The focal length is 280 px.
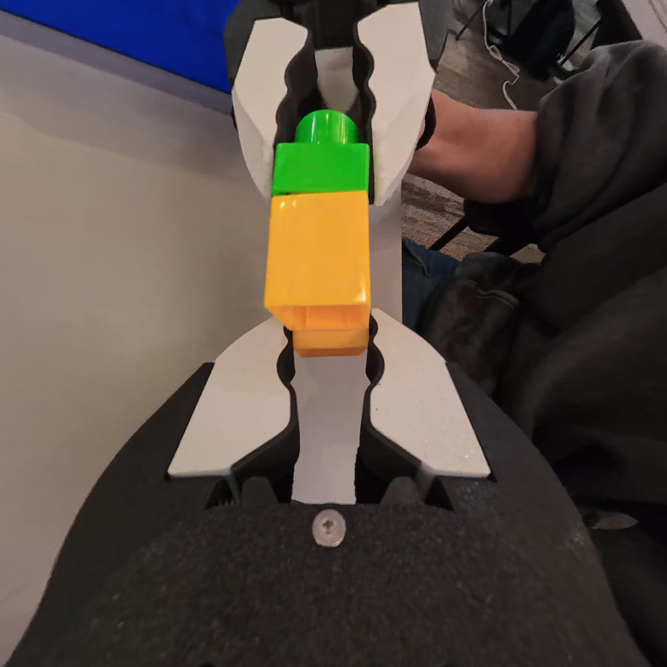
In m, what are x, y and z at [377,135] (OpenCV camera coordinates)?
(0.015, -0.069, 0.097)

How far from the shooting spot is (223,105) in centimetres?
30.3

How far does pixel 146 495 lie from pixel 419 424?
0.063 meters

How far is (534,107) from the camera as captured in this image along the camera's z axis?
212.6 cm

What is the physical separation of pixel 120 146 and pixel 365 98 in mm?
265

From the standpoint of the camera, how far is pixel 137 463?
63mm

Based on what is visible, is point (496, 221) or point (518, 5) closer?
point (496, 221)

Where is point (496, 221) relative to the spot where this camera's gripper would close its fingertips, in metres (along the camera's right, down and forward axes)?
(0.250, -0.162, 0.284)

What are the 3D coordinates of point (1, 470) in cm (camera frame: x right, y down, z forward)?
(-20.1, 8.3, 17.0)

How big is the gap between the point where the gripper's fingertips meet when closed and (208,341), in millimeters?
134

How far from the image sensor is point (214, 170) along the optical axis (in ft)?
0.911

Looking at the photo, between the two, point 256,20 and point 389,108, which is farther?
point 256,20

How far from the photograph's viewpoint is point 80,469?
0.182 metres

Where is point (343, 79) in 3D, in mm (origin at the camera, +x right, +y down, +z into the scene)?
(5, -133, 146)

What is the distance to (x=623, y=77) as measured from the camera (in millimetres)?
286

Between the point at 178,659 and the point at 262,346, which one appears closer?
the point at 178,659

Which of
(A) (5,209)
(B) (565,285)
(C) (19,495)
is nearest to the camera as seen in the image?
(C) (19,495)

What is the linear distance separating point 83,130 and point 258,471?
34.4 centimetres

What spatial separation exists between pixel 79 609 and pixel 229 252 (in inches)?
9.89

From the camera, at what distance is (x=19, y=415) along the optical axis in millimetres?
180

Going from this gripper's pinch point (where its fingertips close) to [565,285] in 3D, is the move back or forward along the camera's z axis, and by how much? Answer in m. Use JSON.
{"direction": "forward", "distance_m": 0.206}

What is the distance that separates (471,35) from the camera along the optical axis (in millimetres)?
2123

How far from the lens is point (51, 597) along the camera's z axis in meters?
0.045

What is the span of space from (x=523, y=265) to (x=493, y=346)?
18.7cm

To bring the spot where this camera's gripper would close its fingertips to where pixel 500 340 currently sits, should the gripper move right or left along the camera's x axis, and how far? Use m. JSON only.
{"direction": "right", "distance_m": 0.247}

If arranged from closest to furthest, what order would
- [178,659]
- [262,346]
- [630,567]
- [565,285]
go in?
[178,659] < [262,346] < [630,567] < [565,285]

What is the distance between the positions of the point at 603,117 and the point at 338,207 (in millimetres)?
405
